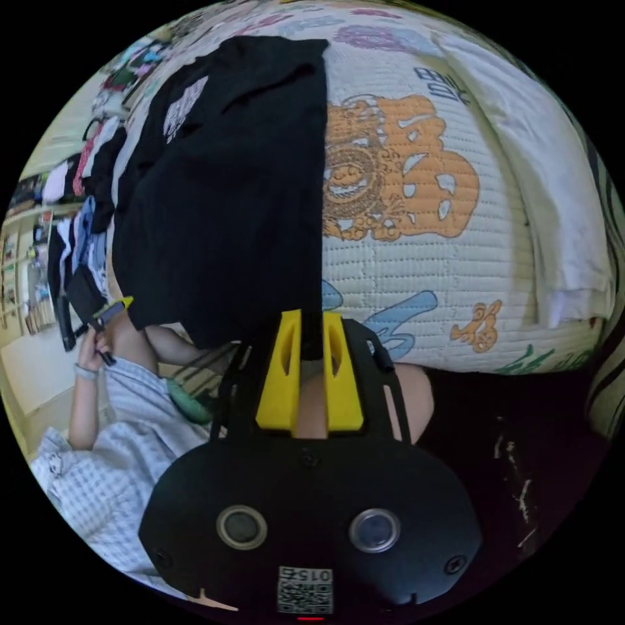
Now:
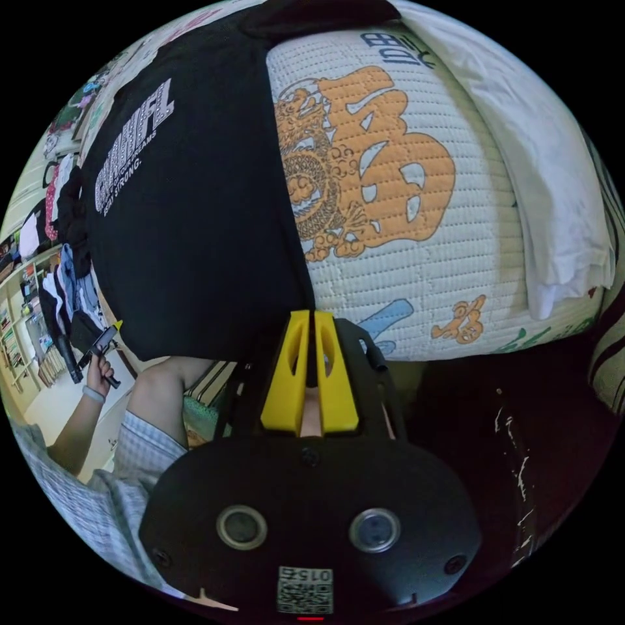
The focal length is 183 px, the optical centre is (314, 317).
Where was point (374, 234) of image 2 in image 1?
[409, 224]
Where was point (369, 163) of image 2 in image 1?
[411, 167]
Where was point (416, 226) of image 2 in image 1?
[446, 225]
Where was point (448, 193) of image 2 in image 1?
[473, 202]
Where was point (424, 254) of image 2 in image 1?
[451, 250]
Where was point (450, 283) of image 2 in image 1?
[472, 283]
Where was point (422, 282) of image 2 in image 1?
[448, 277]
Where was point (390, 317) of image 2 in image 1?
[414, 308]
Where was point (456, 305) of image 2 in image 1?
[476, 306]
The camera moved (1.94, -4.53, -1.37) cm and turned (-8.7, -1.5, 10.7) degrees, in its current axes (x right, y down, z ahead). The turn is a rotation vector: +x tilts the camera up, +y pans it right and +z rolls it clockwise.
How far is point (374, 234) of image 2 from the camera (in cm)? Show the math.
Match in image 1: (409, 224)
Lens distortion: too large to triangulate
Estimated depth: about 12.6 cm
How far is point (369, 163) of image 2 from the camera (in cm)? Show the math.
Match in image 1: (411, 167)
Lens distortion: too large to triangulate
Estimated depth: about 10.3 cm
